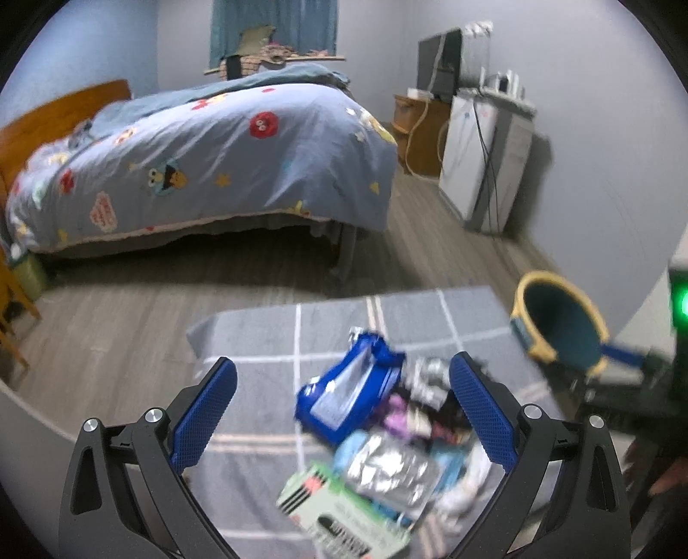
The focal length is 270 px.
How far into the scene is the spot at (x=306, y=487), counting from the camera?

The estimated depth of the spot at (x=306, y=487) from the camera is 20.5 centimeters.

So how far away from us is the spot at (x=260, y=276) in this picture?

The depth of the spot at (x=260, y=276) is 81.1 centimeters.

I'd like the distance from the camera to the spot at (x=183, y=244).

The spot at (x=183, y=244) lies at roughly 92.4 centimeters from the camera.

What's the distance from my viewpoint to the spot at (x=425, y=104)?

Looking through the camera, the spot at (x=425, y=104) is about 121.8 centimeters away.

If I'm looking through this camera, how far away is the spot at (x=365, y=102)?

From the lens, the spot at (x=365, y=102) is about 256.0 centimeters away.

How far does the spot at (x=389, y=354) lie from the point of view of this shot?

The estimated depth of the spot at (x=389, y=354) from the camera is 32.1 centimeters.

Estimate depth: the spot at (x=390, y=76).

In camera coordinates, the spot at (x=390, y=76) has a depth of 230.2 centimeters.

